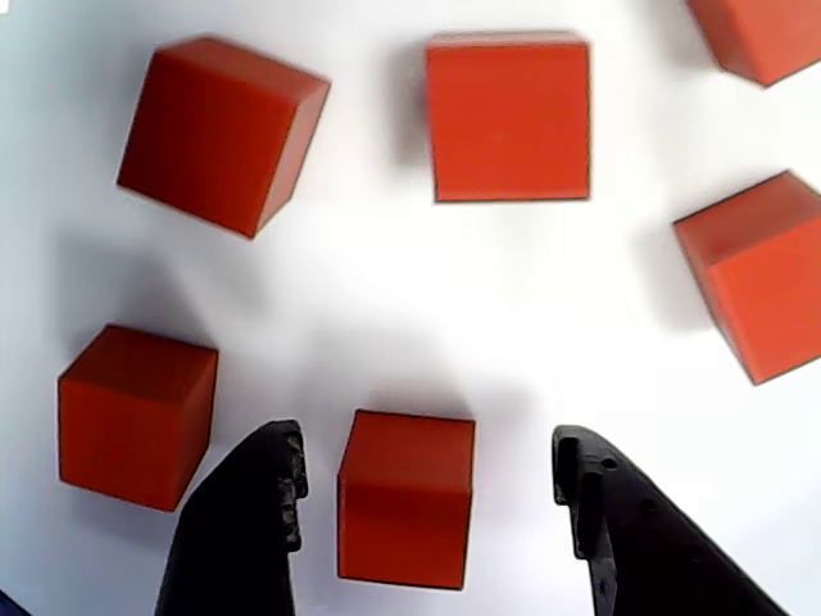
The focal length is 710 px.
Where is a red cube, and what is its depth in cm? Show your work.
Location: (406, 490)
Opposite edges: (339, 493), (470, 505)
Apparent span = √((470 − 339)² + (505 − 493)²) = 132 px
Actual span ≈ 1.9 cm
Distance = focal length × actual span ÷ apparent span = 710 × 1.9 ÷ 132 = 10.2 cm
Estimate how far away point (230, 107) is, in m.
0.083
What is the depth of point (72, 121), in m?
0.106
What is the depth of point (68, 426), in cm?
9.5
